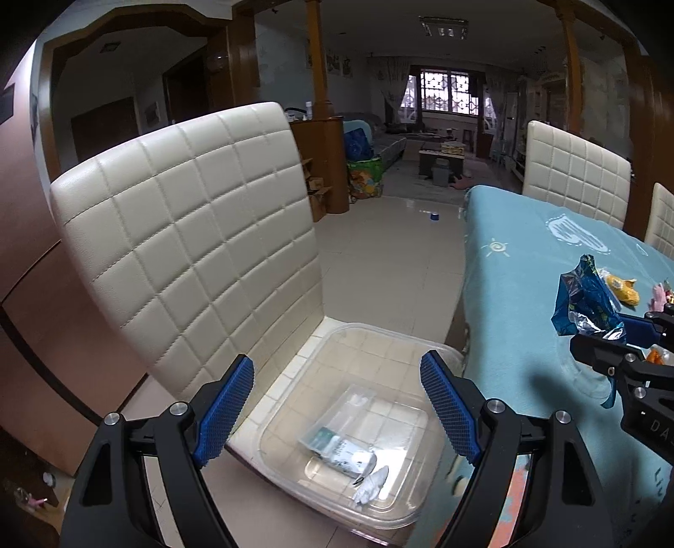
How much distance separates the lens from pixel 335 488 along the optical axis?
329mm

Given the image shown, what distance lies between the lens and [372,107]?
474.7 centimetres

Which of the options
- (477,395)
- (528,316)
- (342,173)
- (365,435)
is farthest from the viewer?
(342,173)

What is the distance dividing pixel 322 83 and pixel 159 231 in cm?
212.7

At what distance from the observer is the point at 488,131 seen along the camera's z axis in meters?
4.07

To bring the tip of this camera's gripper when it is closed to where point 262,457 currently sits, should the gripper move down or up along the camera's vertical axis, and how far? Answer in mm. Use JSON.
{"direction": "down", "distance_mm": 171}

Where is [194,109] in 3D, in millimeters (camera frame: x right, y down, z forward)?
(-1716, -2125, 2222)

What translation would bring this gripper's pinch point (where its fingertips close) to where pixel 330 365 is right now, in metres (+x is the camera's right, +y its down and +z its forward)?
(-0.010, 0.094, 0.279)

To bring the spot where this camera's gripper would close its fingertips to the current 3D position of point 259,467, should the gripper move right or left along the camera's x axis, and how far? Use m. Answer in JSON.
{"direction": "left", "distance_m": 0.091}

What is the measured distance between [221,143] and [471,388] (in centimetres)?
38.8

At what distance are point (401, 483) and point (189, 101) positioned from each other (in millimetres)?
3705

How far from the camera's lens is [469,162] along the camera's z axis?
4085 mm

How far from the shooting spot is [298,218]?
0.46 metres

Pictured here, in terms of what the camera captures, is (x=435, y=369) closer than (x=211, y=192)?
Yes

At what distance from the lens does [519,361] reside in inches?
6.58

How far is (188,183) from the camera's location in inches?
10.75

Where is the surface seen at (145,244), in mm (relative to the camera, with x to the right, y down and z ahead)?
(-218, -47, 233)

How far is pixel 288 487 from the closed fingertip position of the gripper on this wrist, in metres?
0.21

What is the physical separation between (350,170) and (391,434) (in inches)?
96.06

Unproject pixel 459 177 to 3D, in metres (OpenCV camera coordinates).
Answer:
(1.546, -1.373, 2.805)

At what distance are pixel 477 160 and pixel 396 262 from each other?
425.9 centimetres

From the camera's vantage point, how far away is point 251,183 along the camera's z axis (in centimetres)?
35.6

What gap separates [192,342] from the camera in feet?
1.01

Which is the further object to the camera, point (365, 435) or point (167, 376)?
point (365, 435)

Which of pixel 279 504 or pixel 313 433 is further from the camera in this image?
pixel 279 504

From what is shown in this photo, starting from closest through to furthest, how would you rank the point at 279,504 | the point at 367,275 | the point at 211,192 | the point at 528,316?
the point at 528,316, the point at 211,192, the point at 279,504, the point at 367,275

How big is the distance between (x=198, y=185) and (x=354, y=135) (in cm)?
253.8
